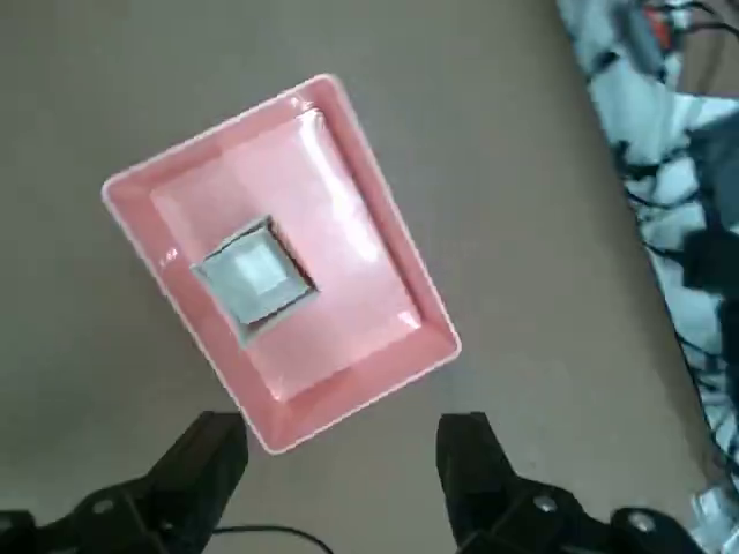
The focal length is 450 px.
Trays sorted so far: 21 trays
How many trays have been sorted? So far, 21 trays have been sorted.
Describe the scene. A shallow pink tray sits at an angle on a plain grey-brown surface, with a small pale square object inside it. Two black gripper fingers reach in from the bottom edge. Dark cables and a white and black patterned area run along the right side.
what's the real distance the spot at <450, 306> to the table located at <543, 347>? 6 inches
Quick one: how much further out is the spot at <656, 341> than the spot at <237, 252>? 10 inches
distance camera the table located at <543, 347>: 25 inches
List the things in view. Pink tray, small pale square object, black gripper fingers, cables, grey surface
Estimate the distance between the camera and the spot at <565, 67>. 22 inches
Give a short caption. Pink tray holding a small square object
